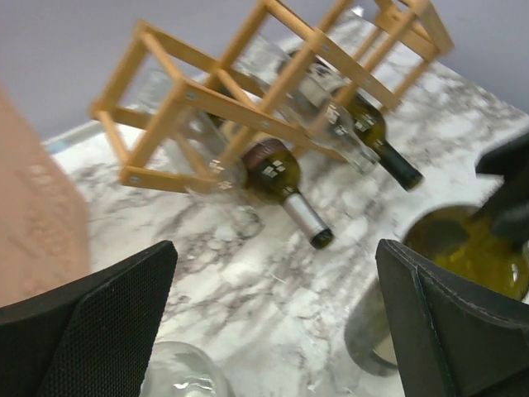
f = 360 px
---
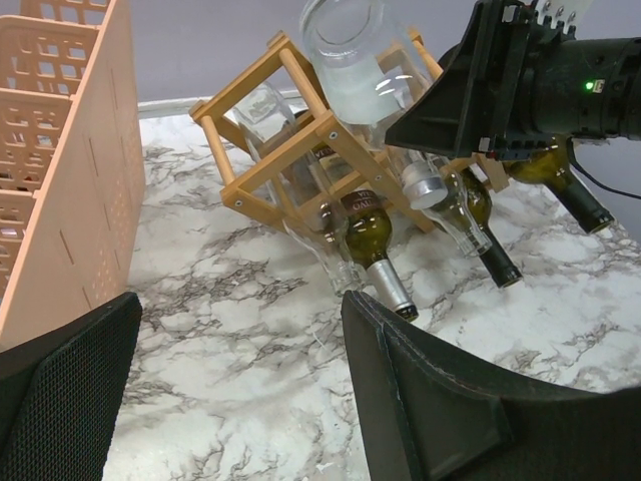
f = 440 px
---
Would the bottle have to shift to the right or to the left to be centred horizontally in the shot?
Left
